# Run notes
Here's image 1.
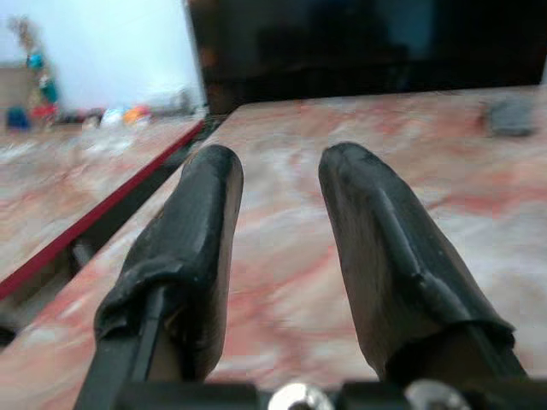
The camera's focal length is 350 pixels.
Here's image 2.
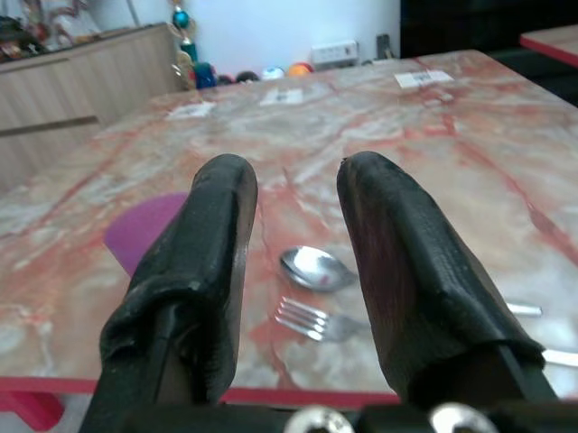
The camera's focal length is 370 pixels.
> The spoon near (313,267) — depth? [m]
Roughly 0.277 m.
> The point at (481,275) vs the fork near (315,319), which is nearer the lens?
The point at (481,275).
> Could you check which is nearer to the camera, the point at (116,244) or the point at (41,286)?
The point at (116,244).
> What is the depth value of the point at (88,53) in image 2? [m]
Roughly 0.968 m.
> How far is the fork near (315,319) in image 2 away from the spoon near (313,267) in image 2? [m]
Roughly 0.040 m.
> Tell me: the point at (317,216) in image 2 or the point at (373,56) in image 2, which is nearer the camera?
The point at (317,216) in image 2.
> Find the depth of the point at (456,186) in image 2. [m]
Roughly 0.381 m.
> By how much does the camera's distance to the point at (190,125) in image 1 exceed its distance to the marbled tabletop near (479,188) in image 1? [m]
Roughly 0.483 m.
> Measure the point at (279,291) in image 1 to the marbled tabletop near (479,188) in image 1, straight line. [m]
Roughly 0.272 m.
